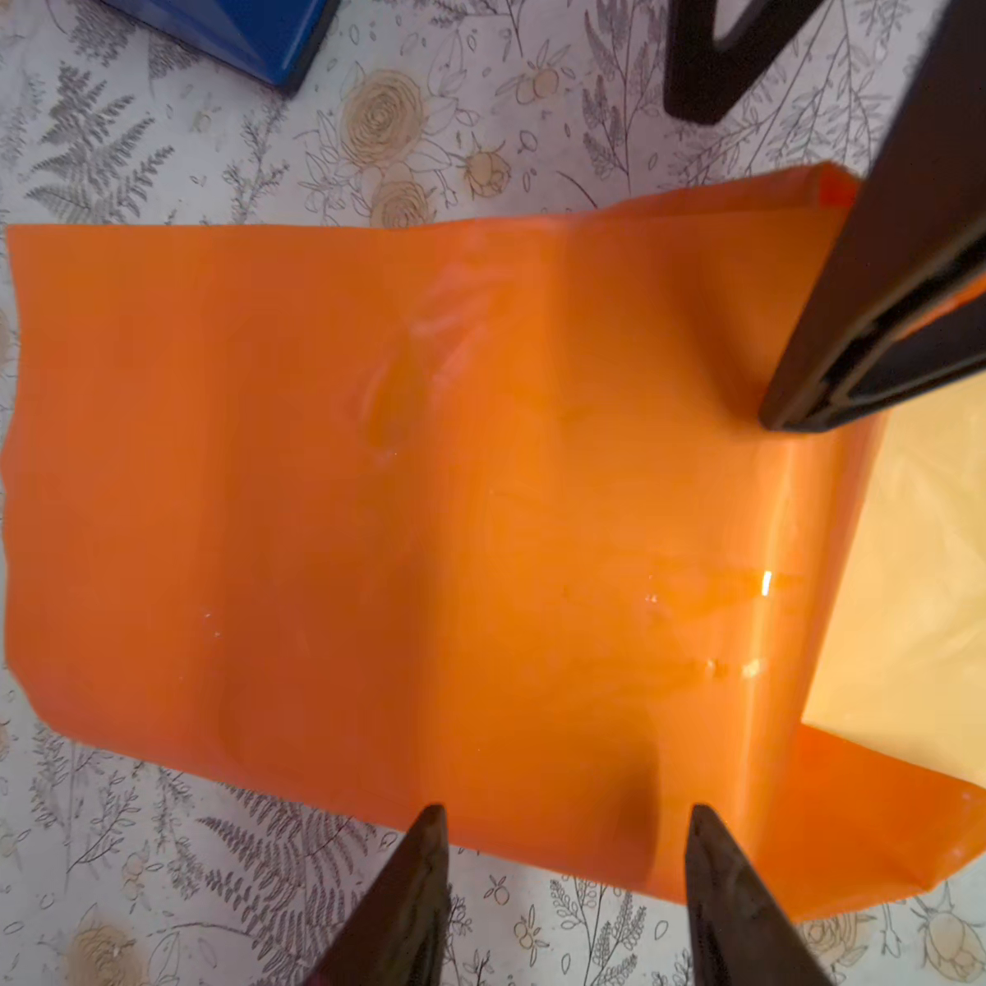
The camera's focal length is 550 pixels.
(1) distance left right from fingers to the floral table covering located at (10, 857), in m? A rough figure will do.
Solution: Maybe 0.26 meters to the left.
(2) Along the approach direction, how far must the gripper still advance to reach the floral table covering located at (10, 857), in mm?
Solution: The floral table covering located at (10, 857) is 97 millimeters ahead.
